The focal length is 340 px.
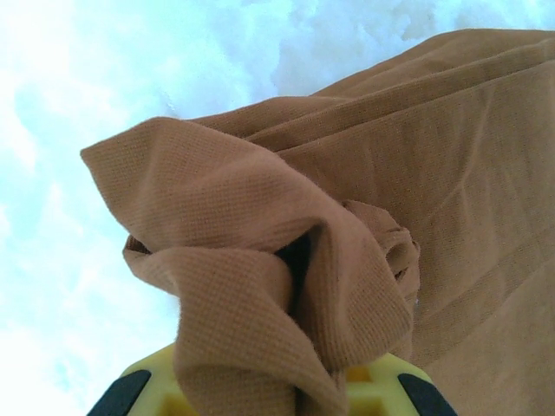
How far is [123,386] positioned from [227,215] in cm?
3.7

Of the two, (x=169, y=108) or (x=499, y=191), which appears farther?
(x=499, y=191)

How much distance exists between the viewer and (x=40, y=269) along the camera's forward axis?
11.7 centimetres

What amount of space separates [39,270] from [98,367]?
40 mm

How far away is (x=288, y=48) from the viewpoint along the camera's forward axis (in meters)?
0.143

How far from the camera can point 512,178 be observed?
0.170 metres

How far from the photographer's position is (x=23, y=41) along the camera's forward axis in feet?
0.382

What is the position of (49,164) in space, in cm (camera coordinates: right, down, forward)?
(-7.8, -1.6, 11.8)

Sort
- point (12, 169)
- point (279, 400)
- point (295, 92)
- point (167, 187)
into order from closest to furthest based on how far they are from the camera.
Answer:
point (279, 400)
point (167, 187)
point (12, 169)
point (295, 92)

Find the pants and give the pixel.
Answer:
(347, 217)

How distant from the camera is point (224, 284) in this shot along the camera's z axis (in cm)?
5.8

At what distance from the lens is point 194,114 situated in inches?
5.20

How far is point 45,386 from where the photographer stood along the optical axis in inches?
4.62

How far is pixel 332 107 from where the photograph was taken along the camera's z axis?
130 mm

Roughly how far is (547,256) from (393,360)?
0.559ft

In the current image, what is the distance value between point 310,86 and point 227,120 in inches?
1.71

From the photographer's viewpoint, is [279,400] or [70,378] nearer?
[279,400]

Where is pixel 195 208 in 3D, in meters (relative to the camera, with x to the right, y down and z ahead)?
(-0.016, -0.001, 0.074)
